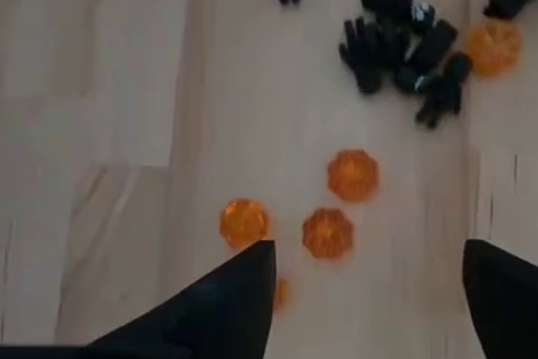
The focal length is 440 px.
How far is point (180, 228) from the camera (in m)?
0.200
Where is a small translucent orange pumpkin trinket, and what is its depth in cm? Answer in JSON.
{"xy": [329, 228], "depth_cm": 18.9}
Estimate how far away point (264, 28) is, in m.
0.212
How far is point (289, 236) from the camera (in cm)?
19.6
